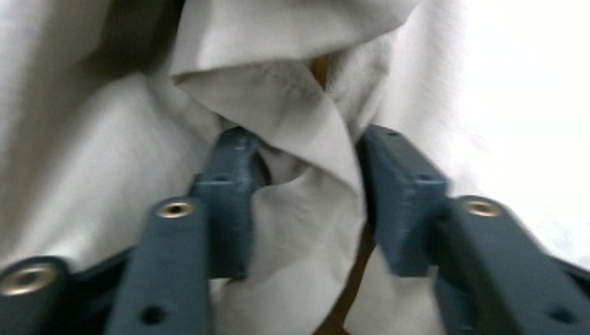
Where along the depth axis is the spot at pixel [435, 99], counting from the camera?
approximately 0.115 m

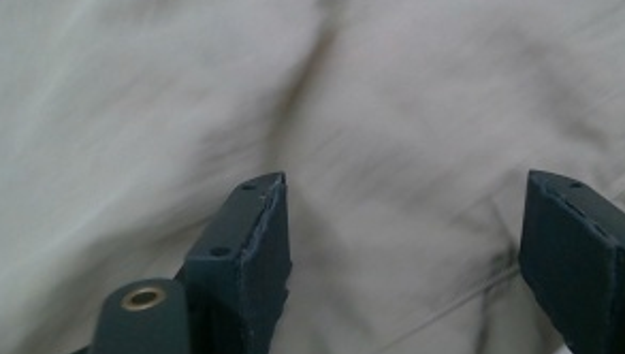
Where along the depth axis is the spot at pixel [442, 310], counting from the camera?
approximately 0.126 m

